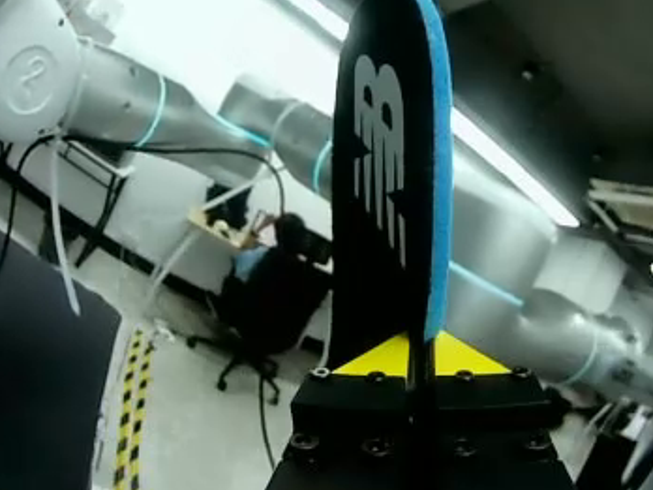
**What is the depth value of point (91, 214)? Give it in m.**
Looks like 2.827m.

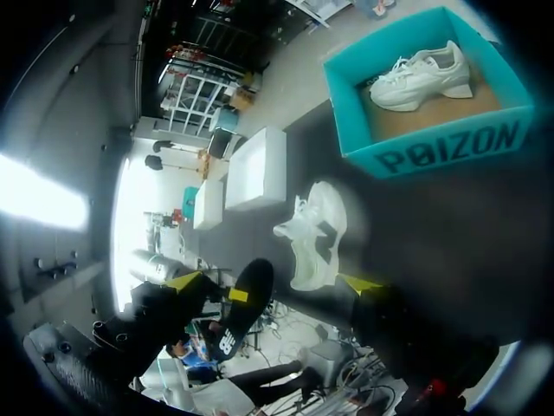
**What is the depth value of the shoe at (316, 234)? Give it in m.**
Looks like 0.425m.

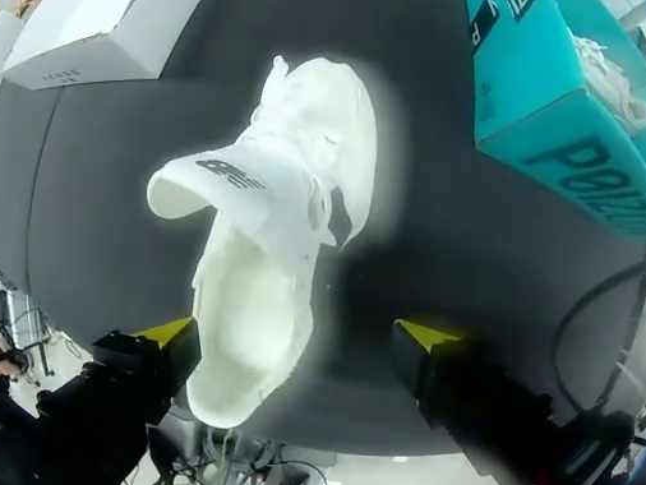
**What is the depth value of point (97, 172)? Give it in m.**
Looks like 0.233m.

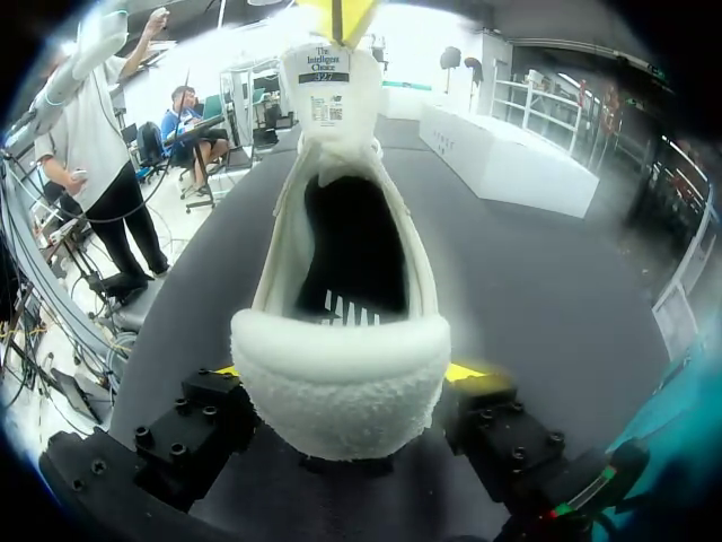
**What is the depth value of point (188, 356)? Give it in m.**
Looks like 0.141m.

